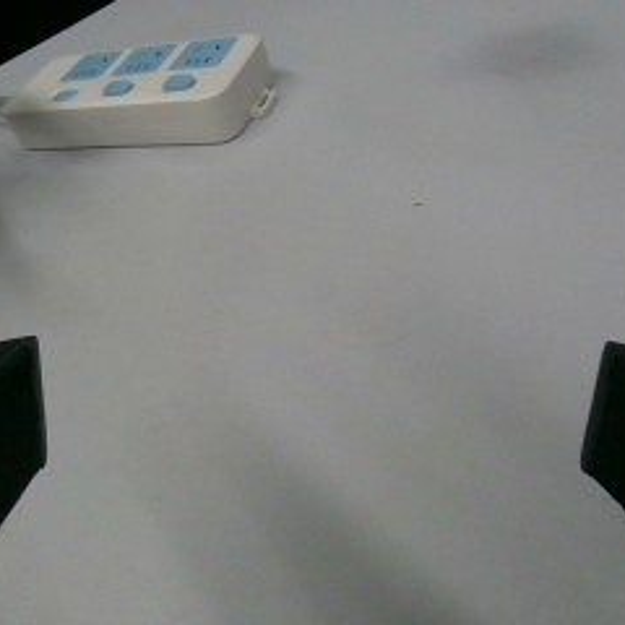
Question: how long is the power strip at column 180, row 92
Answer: 16.9 centimeters.

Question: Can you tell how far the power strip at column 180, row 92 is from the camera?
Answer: 29.8 centimeters.

